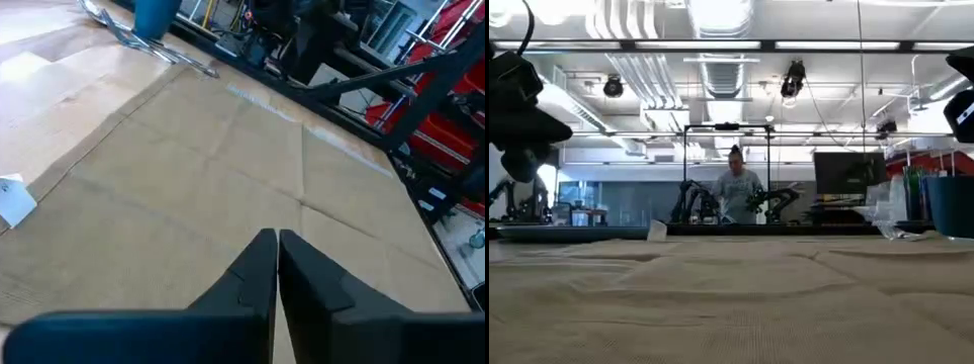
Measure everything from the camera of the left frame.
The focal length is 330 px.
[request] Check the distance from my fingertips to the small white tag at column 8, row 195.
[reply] 7.1 in
